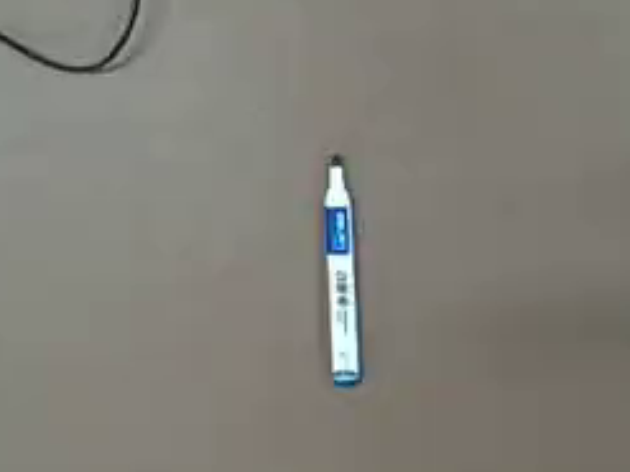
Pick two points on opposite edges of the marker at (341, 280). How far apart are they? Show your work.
True span ≈ 13.6 cm
Endpoints: (334, 156), (348, 386)
Span in the image = √((348 - 334)² + (386 - 156)²) = 230 px
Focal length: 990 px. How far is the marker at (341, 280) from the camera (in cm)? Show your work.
Depth = focal length × true span / span in the image = 990 × 13.6 / 230 = 58.5 cm
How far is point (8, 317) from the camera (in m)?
0.607
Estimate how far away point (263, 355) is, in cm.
60.1
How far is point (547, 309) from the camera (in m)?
0.588
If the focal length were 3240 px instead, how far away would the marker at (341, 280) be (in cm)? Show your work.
Depth = focal length × true span / span in the image = 3240 × 13.6 / 230 = 191.6 cm
